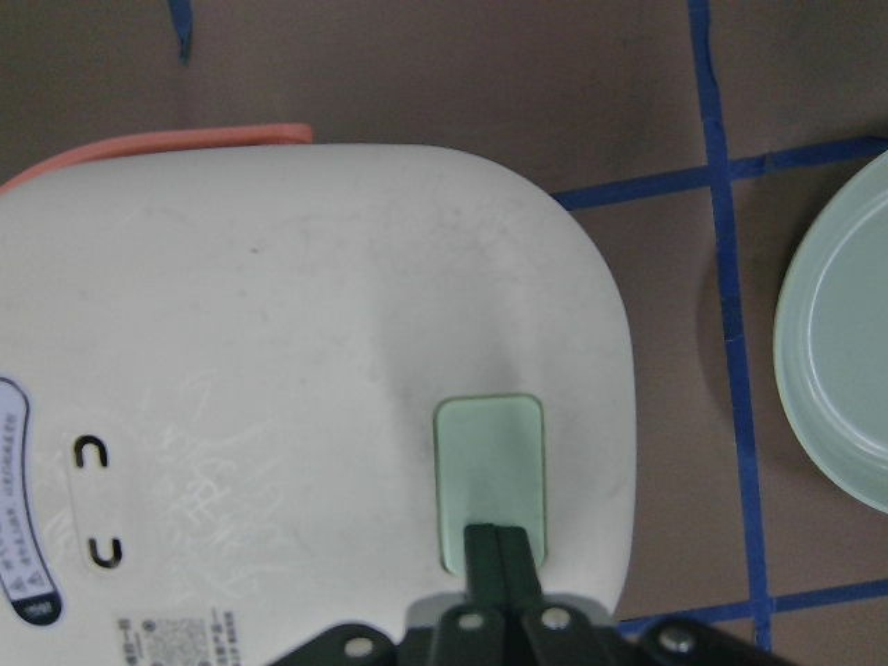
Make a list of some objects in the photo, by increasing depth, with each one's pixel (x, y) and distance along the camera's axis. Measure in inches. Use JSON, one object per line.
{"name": "white plastic bin lid", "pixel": [226, 373], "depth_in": 5.8}
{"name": "light green plate", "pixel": [490, 453], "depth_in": 5.9}
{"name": "light green plate", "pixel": [831, 330], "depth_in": 12.5}

